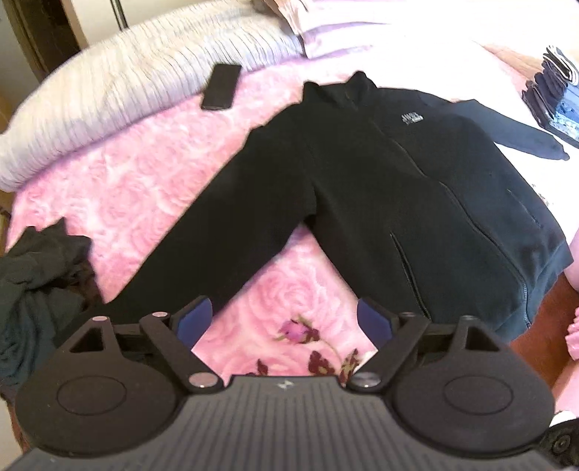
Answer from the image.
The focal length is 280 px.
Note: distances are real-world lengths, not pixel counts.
direct distance pixel (135, 338)–pixel (413, 123): 625 millimeters
3D distance between pixel (227, 70) and pixel (88, 197): 465 millimeters
pixel (409, 39) vs pixel (88, 197) closest: pixel (88, 197)
pixel (227, 70) observed depth: 609 millimeters
